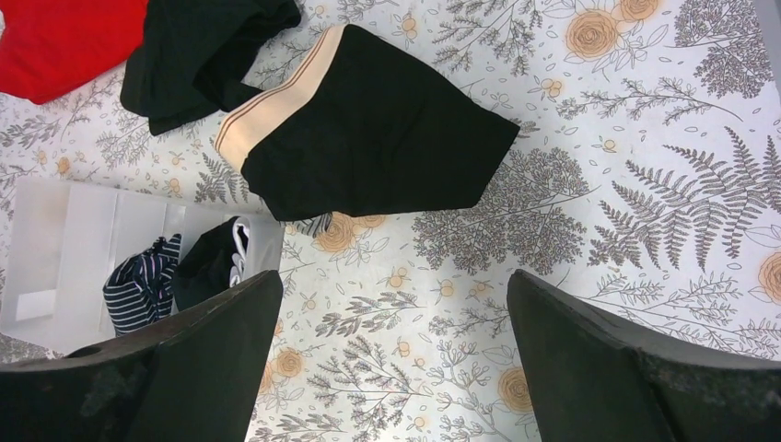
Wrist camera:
(1) Looking at the image, is the dark striped cloth seen at x=136, y=289 situated on the gripper's left or right?
Solution: left
(2) Before grasping the beige waistband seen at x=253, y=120, does the gripper need to go left?
Solution: Yep.
(3) Give the straight-line distance between the black cloth seen at x=204, y=34 and the tool tip. I need it in centimetres. Number only.
Solution: 30.1
(4) Compute the depth of the dark striped cloth seen at x=136, y=289 in camera coordinates. I need it in centimetres. Number only.
Solution: 35.3
(5) I need the approach-axis distance from the fingertips to the beige waistband. I need it in centimetres. Number only.
Solution: 18.8
